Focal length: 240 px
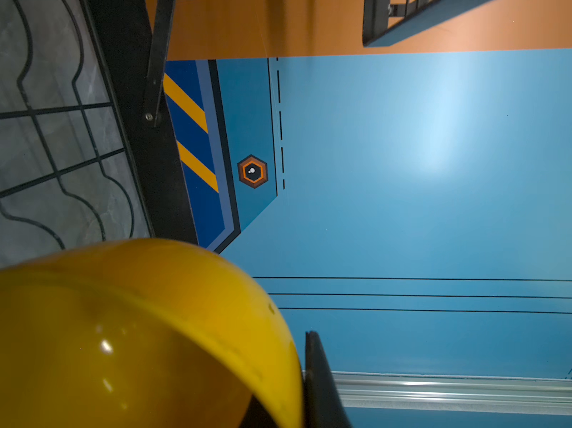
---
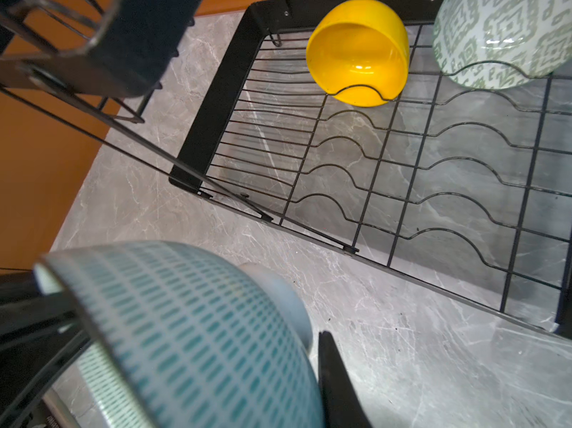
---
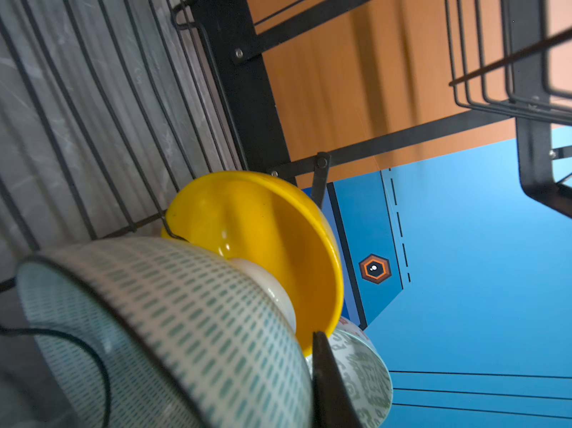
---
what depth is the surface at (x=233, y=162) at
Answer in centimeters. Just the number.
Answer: 23.1
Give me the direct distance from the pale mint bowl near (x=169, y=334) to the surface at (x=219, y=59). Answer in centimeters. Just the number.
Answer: 21.8
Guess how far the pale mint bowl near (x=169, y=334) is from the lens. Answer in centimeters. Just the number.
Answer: 4.6
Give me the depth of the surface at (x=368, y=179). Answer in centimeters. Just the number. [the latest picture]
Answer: 31.3
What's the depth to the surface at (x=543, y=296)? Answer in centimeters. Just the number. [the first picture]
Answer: 40.2
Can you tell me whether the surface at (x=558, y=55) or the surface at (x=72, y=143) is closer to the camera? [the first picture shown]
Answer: surface at (x=72, y=143)
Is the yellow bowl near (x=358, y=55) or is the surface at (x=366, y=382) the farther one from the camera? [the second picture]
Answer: yellow bowl near (x=358, y=55)
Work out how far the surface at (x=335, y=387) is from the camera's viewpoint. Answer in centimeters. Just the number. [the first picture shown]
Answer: 6.7
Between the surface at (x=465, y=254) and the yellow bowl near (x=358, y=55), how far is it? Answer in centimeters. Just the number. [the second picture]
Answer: 23.5
